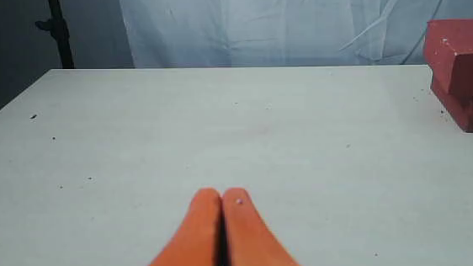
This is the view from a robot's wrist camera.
With respect to the fingers, the stacked bricks @ (458, 71) is located on the right.
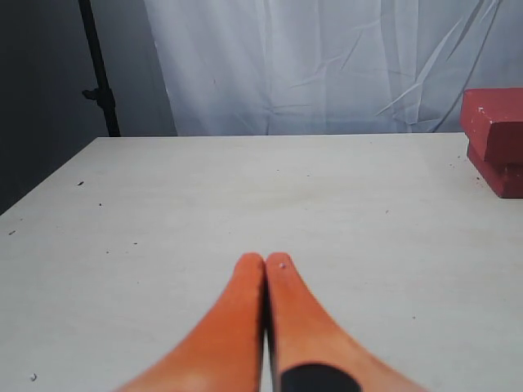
With respect to the fingers, the brick @ (493, 122) is located on the right.
